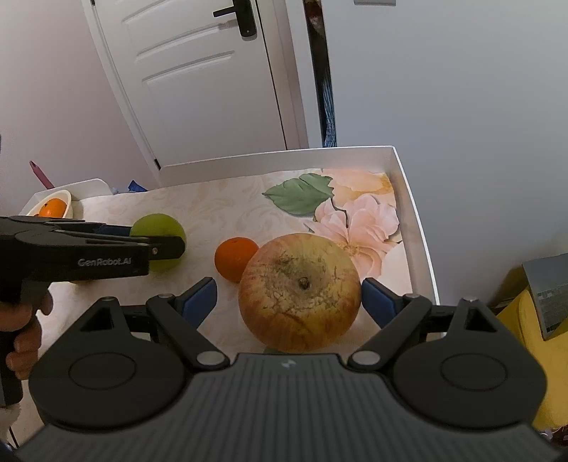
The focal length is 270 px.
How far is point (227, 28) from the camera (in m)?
0.83
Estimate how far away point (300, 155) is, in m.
0.26
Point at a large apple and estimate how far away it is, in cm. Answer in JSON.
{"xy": [300, 286], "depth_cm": 13.1}
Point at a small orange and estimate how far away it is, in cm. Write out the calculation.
Pixel: (233, 254)
Edges: (221, 276), (244, 237)
Size in the image = sqrt((244 - 221)^2 + (276 - 237)^2) = 45 px
True size: about 3.5 cm
Depth = focal length * true size / size in the image = 270 * 3.5 / 45 = 21.0 cm
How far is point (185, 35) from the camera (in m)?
0.85
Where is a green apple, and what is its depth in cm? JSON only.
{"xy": [156, 223], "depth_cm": 20.6}
